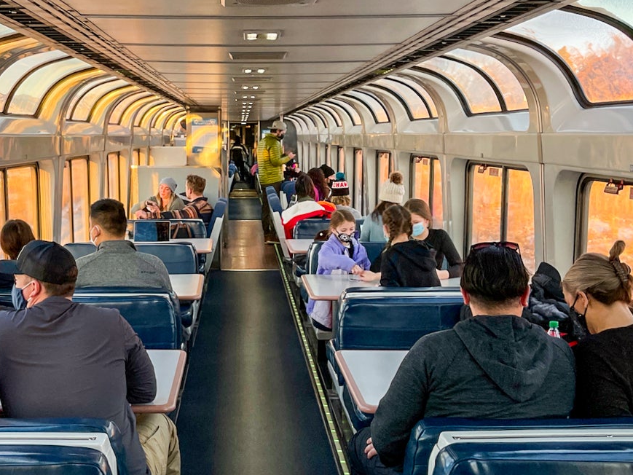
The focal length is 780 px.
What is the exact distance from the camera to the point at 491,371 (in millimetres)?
2612

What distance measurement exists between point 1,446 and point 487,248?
1681 millimetres

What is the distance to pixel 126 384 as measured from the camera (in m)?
2.97

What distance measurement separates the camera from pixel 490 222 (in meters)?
7.47

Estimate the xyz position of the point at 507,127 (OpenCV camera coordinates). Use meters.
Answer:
(1.53, -0.89, 6.56)

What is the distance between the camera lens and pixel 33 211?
7.87m

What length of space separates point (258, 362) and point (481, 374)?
421 centimetres

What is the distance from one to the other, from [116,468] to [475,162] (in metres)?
6.13

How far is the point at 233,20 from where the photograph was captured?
149 inches

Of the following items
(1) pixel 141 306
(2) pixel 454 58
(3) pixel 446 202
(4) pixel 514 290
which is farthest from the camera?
(3) pixel 446 202

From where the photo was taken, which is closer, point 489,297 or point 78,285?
point 489,297

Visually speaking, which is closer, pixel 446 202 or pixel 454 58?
pixel 454 58

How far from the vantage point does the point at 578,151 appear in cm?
481

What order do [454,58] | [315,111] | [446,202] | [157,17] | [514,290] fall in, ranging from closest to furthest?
[514,290]
[157,17]
[454,58]
[446,202]
[315,111]

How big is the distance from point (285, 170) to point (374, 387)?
20292mm

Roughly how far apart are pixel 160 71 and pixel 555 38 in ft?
10.9

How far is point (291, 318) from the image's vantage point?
8272 millimetres

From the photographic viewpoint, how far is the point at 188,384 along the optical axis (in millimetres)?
6039

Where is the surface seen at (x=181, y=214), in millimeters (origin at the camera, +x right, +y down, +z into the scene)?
(-1625, -274, 9270)

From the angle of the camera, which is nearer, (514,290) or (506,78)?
(514,290)

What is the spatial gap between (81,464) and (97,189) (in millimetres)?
9102

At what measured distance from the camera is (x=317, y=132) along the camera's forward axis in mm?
21626

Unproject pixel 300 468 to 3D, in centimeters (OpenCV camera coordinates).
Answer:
(-10, 134, 455)
